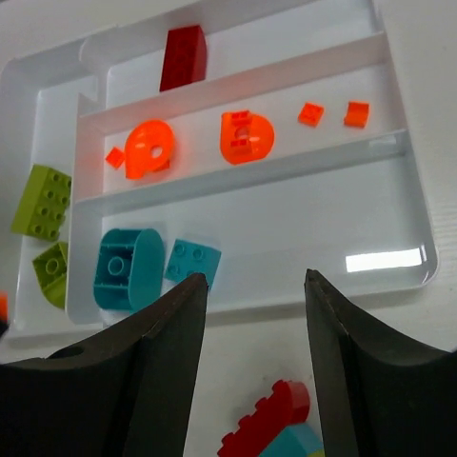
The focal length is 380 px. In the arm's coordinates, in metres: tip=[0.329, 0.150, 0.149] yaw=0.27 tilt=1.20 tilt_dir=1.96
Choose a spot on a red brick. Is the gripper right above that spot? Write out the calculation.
Red brick: at (183, 57)
Spot straight below the gripper: (315, 310)
Offset right in the picture: about -0.099 m
Offset up in the picture: about 0.214 m
Picture right, in the arm's axes = (cos(yaw), sin(yaw)) = (cos(0.27), sin(0.27)) = (0.964, 0.267)
Picture up, in the arm's axes = (-sin(yaw), cos(yaw)) = (-0.267, 0.964)
Move = offset right * picture right + offset up * picture up = -0.099 * (0.964, 0.267) + 0.214 * (-0.267, 0.964) = (-0.153, 0.180) m
Target = tip + move = (0.329, 0.150) + (-0.153, 0.180) = (0.176, 0.330) m
Distance to move = sqrt((-0.153)^2 + 0.180^2) = 0.236 m
Lined up (within 0.02 m)? 0.236 >= 0.02, so no
